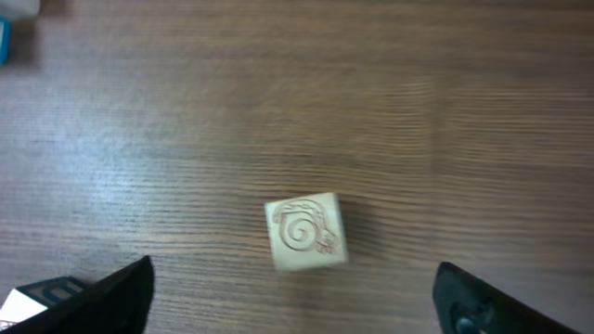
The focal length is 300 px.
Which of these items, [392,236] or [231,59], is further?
[231,59]

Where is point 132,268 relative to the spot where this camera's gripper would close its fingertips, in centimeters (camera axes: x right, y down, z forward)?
(-4.5, -0.6, -1.1)

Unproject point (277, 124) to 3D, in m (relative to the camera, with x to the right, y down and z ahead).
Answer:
(-0.009, -0.023, 0.167)

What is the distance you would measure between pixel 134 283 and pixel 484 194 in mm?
161

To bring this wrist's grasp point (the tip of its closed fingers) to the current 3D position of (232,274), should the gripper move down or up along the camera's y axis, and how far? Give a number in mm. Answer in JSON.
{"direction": "down", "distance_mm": 20}

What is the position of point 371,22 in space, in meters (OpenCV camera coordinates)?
(0.045, -0.084, 0.175)

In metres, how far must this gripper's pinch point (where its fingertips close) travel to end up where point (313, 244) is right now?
0.031

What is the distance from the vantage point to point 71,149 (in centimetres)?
17.1

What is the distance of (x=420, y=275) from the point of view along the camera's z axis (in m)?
0.149

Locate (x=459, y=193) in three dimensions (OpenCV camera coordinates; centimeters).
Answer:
(8.6, 1.4, 15.5)

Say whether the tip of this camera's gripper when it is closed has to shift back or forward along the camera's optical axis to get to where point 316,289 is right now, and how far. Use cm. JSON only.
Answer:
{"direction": "forward", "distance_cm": 5.6}

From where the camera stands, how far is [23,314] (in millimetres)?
128

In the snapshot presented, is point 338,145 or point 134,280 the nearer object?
point 134,280

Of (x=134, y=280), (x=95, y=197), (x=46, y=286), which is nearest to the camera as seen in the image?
(x=134, y=280)

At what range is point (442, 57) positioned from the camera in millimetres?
169

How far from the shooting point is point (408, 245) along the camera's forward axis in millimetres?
152

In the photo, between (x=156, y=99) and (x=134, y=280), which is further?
(x=156, y=99)

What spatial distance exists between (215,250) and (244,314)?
3.5 cm

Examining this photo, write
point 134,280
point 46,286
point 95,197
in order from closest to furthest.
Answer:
point 134,280, point 46,286, point 95,197

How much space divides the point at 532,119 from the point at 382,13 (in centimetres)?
10.1

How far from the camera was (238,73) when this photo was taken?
0.571 feet

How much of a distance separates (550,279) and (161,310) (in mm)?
194

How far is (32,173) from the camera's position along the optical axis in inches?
6.69

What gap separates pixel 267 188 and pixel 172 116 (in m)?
0.070

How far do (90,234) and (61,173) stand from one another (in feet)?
0.130

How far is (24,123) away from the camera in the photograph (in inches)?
6.92

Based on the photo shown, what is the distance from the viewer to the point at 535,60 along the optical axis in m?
0.166
